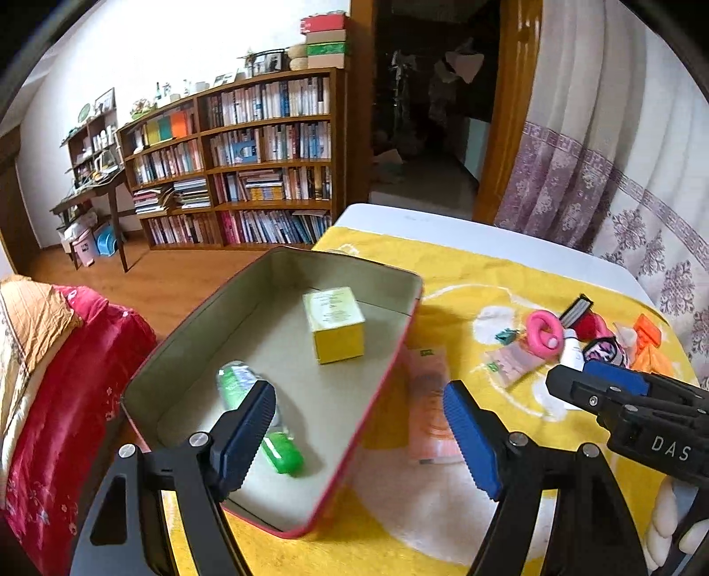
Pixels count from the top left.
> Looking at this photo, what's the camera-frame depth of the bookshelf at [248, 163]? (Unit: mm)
1299 mm
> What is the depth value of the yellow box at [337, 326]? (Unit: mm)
221 mm
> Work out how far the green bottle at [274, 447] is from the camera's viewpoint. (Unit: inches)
6.5 in
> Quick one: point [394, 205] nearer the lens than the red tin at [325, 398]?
no
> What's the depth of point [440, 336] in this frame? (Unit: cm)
28.1 cm
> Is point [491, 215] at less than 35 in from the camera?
no
